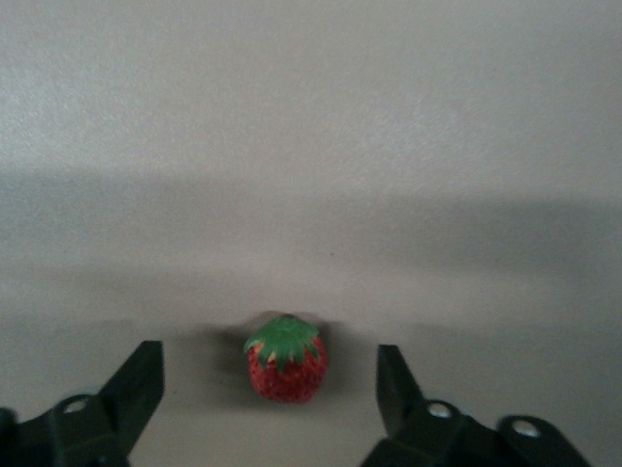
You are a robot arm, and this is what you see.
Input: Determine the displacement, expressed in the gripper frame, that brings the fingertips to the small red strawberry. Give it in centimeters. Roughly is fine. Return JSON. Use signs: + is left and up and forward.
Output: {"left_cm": -1, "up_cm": 1, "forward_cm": -1}
